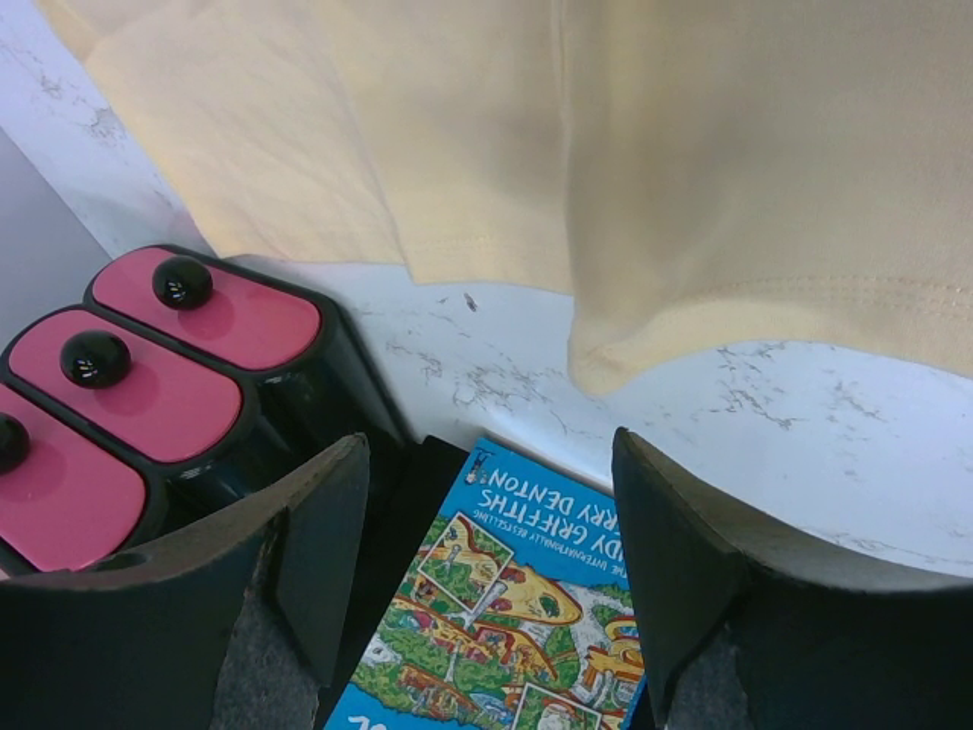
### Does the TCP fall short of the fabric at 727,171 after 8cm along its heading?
no

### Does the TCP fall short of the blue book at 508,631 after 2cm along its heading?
no

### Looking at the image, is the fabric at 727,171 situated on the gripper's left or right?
From what I can see, right.

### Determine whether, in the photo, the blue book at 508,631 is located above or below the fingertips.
In the photo, the blue book at 508,631 is below the fingertips.

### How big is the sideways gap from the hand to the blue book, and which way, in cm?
Best guess: 0.9cm right.

